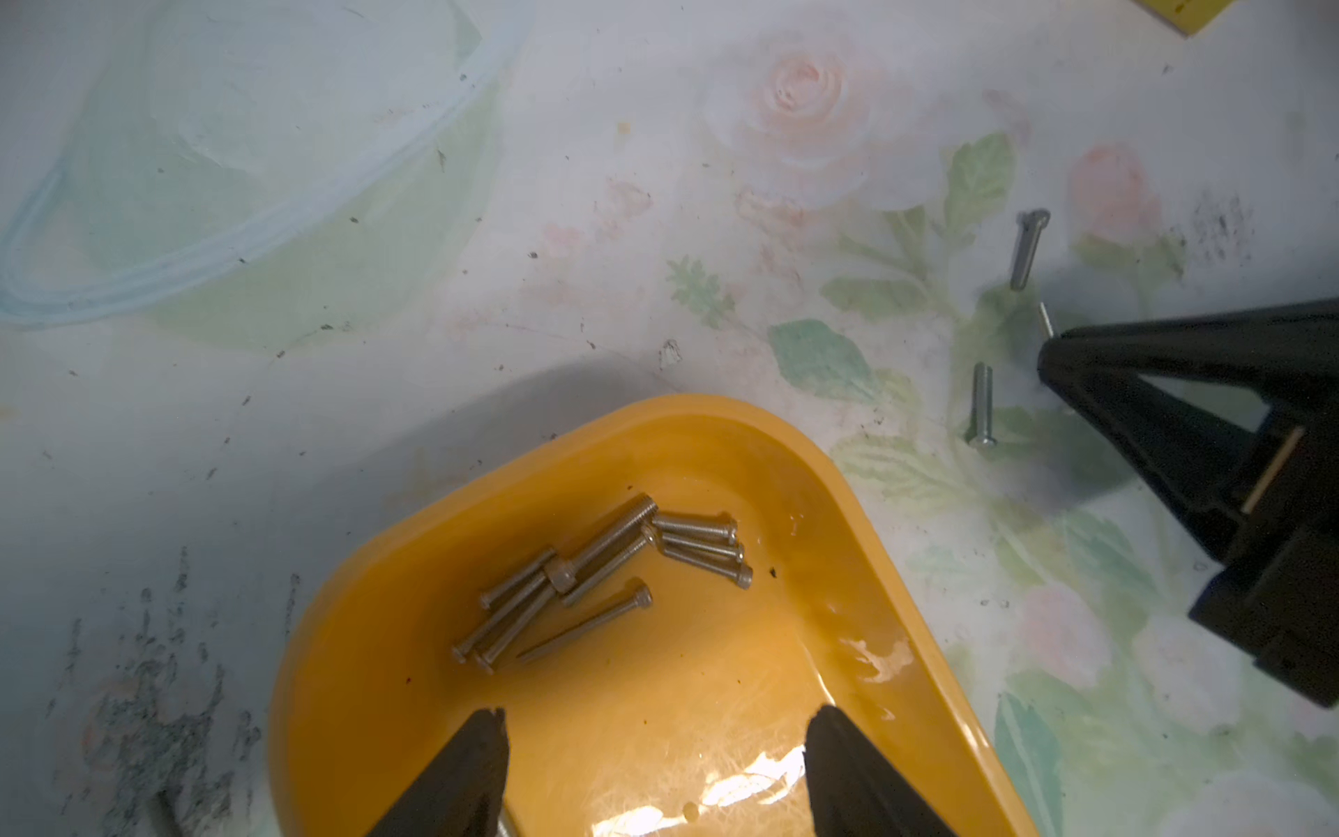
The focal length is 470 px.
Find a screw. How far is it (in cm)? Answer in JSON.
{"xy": [639, 600], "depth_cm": 18.1}
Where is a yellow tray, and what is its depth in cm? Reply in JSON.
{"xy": [657, 719], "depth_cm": 17.7}
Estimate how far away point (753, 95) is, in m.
0.23
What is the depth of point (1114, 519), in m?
0.20
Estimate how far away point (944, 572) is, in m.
0.19
